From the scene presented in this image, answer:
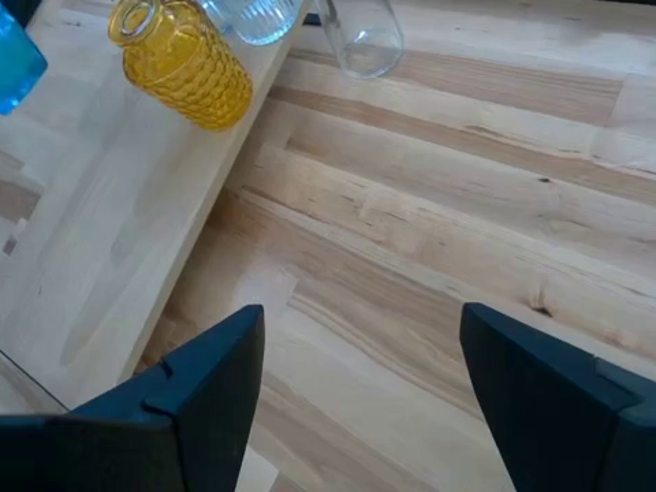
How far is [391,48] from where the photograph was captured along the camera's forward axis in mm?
379

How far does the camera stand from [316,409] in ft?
1.048

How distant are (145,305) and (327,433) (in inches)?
6.70

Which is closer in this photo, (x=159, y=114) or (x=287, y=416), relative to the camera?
(x=287, y=416)

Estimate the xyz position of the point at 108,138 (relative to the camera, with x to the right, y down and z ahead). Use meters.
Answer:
(-0.209, -0.102, 0.420)

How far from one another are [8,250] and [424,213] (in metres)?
0.474

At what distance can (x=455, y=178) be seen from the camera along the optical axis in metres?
0.329

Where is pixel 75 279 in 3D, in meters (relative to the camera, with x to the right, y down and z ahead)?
(-0.220, 0.029, 0.384)

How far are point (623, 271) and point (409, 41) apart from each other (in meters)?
0.246

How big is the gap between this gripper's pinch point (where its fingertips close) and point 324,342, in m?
0.229

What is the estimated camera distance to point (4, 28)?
31.3 centimetres

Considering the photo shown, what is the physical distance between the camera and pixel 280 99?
0.413m

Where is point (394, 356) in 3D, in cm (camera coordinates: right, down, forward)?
(4.6, 7.7, 31.0)

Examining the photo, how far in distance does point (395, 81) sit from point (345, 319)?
202 mm

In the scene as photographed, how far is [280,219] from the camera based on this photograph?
0.376m

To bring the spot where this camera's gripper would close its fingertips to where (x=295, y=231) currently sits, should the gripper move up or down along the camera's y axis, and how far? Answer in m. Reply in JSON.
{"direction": "up", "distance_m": 0.031}

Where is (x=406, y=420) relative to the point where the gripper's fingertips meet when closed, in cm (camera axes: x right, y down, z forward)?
(4.2, 9.8, 18.6)

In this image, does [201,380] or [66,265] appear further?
[66,265]

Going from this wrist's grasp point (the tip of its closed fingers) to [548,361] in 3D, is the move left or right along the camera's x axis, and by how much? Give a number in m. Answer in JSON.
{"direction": "right", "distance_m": 0.026}

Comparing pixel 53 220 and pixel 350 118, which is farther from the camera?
pixel 53 220

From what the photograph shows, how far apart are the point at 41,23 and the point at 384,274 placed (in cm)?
63.2

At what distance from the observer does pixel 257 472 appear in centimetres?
32.3

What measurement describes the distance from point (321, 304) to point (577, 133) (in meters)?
0.219

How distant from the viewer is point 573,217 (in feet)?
0.954

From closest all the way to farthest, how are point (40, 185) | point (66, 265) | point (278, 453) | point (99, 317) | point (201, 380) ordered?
1. point (201, 380)
2. point (278, 453)
3. point (99, 317)
4. point (66, 265)
5. point (40, 185)

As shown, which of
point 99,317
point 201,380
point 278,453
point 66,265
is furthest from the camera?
point 66,265

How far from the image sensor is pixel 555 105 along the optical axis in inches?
12.42
